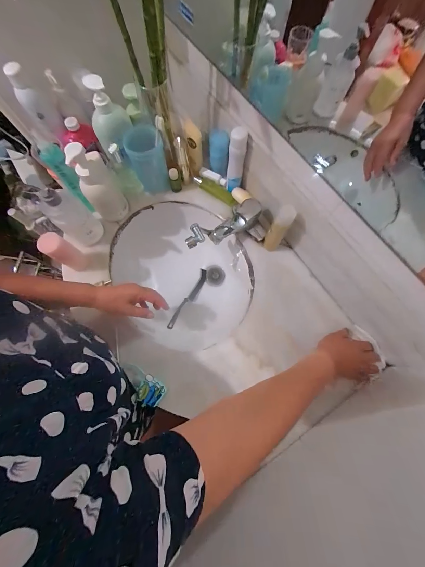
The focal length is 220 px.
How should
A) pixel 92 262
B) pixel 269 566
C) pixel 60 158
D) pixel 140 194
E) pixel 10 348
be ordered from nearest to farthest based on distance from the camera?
pixel 10 348 → pixel 269 566 → pixel 60 158 → pixel 92 262 → pixel 140 194

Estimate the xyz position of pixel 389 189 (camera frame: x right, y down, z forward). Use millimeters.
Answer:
(537, -285, 675)

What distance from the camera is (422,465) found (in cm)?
27.7

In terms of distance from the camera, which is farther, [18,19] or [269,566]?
[18,19]

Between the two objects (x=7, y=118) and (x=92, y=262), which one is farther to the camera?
(x=7, y=118)

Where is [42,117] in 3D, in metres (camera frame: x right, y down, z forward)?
(-0.375, -0.366, 0.491)

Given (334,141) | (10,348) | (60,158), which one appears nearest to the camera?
(10,348)

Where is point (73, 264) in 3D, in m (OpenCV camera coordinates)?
(-0.330, -0.044, 0.527)

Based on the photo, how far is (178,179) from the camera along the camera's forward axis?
0.593 m

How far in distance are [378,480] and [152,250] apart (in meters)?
0.674

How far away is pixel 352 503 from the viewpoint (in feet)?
0.977

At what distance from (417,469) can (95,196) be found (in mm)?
714

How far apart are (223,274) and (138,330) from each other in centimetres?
32.2

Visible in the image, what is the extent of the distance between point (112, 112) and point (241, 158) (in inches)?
11.70

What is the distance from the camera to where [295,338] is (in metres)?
0.515

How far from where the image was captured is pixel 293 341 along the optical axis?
51.4 centimetres

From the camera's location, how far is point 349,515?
0.950 feet

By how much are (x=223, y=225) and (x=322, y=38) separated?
52.9cm

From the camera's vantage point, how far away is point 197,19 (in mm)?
503

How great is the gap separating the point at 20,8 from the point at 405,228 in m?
1.000

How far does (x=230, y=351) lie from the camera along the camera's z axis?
0.517m

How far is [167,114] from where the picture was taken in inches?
19.57
